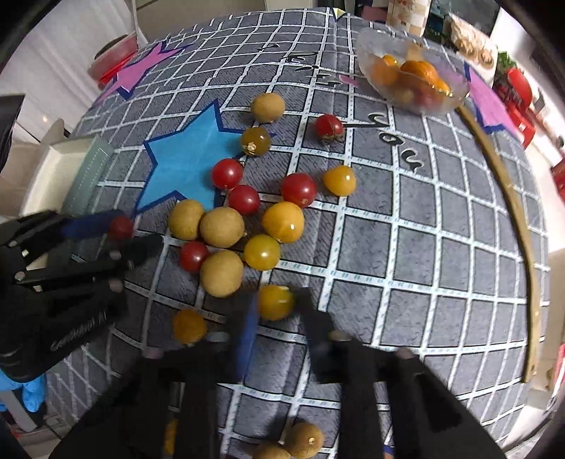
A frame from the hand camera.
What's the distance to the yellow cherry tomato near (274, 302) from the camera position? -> 11.3 centimetres
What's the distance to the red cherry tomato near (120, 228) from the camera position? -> 13.6 centimetres
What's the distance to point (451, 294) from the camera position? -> 11.6 centimetres
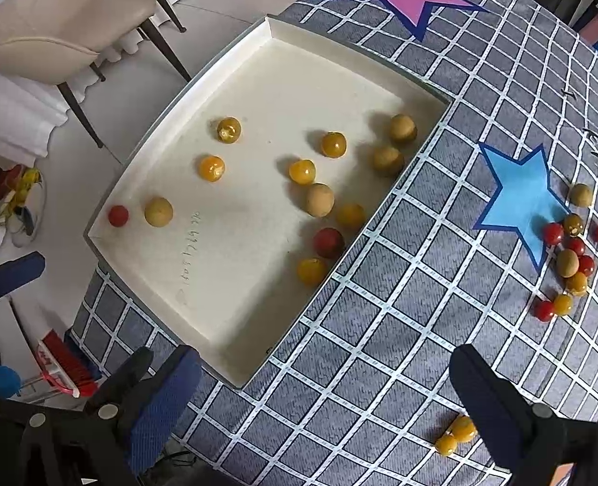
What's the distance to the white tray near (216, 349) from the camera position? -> 23.2 centimetres
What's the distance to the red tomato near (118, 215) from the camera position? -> 24.8 centimetres
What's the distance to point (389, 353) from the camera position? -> 21.5 centimetres
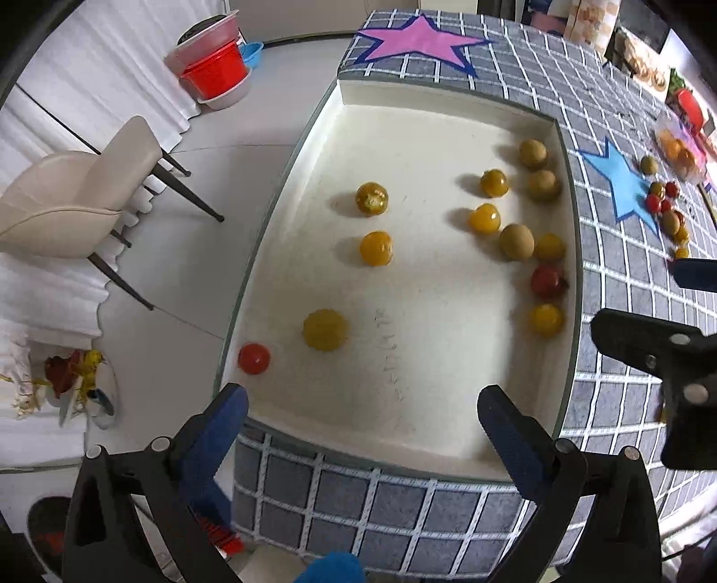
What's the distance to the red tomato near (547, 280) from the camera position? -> 15.0 centimetres
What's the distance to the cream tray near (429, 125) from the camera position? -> 20.6 centimetres
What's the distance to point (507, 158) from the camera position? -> 19.0 centimetres
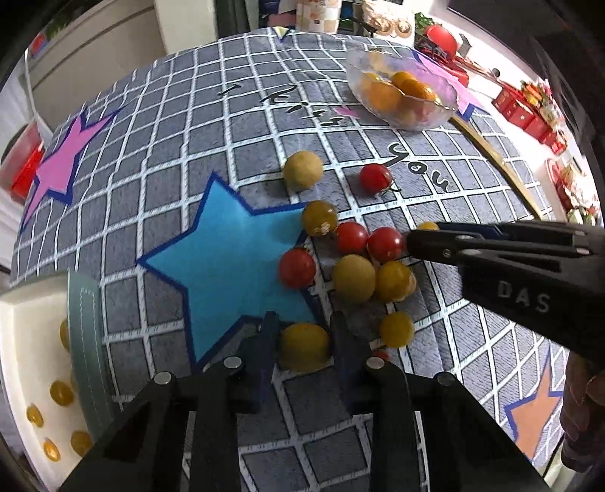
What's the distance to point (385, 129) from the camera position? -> 19.2 centimetres
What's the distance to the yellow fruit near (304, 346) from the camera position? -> 10.5 centimetres
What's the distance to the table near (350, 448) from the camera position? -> 10.6 centimetres
